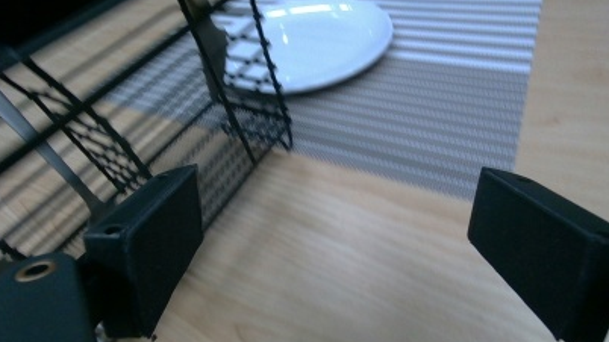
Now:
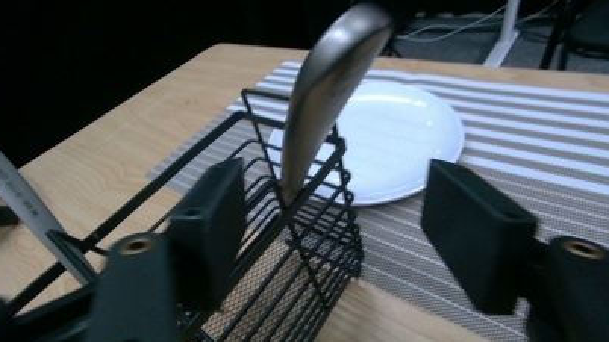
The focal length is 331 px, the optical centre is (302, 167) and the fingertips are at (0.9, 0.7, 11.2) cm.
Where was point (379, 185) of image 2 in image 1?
[310, 77]
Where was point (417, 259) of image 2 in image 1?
[344, 131]
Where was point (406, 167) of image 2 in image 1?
[336, 62]
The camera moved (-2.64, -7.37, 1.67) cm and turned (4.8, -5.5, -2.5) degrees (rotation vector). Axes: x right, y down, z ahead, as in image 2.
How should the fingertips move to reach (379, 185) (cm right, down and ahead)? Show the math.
Same point in image 1: (310, 77)
Lens distortion: small
Corrected for the turn = (310, 77) rotated by (-4.8, 5.5, 2.5) degrees = (345, 107)
Disparity in y = 107 - 185 = -78 px
Pixels from centre = 107 - 167 = -60 px
Depth = (focal length * move down - pixels from centre * move ahead) / disparity = (331 * (-7.37) - (-60) * 1.67) / (-78) = (-2439.47 - (-100.2)) / (-78) = -2339.27 / (-78) = 30.0 cm
Right of the camera = (x - centre x) * depth / focal length = (379 - 302) * 30.0 / 331 = 7.0 cm
Down from the camera = (y - centre y) * depth / focal length = (185 - 167) * 30.0 / 331 = 1.6 cm
From the fingertips = (right, down, depth) - fingertips = (7.0, 1.6, 30.0) - (0.9, 0.7, 11.2) = (6.1, 0.9, 18.8) cm
Between the fingers? no
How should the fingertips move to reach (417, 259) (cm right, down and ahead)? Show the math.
Same point in image 1: (344, 131)
Lens distortion: small
Corrected for the turn = (344, 131) rotated by (-4.8, 5.5, 2.5) degrees = (377, 161)
Disparity in y = 161 - 259 = -98 px
Pixels from centre = 161 - 167 = -6 px
Depth = (focal length * move down - pixels from centre * move ahead) / disparity = (331 * (-7.37) - (-6) * 1.67) / (-98) = (-2439.47 - (-10.02)) / (-98) = -2429.45 / (-98) = 24.8 cm
Right of the camera = (x - centre x) * depth / focal length = (417 - 302) * 24.8 / 331 = 8.6 cm
Down from the camera = (y - centre y) * depth / focal length = (259 - 167) * 24.8 / 331 = 6.9 cm
From the fingertips = (right, down, depth) - fingertips = (8.6, 6.9, 24.8) - (0.9, 0.7, 11.2) = (7.7, 6.2, 13.6) cm
Between the fingers? no
